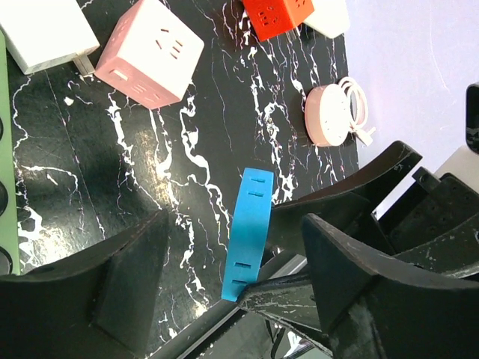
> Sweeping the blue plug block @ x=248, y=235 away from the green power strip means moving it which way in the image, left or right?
Right
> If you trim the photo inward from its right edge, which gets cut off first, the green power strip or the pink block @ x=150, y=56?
The pink block
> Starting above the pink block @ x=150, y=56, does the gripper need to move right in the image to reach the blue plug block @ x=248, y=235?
Yes
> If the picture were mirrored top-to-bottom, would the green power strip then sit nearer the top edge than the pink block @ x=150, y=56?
Yes
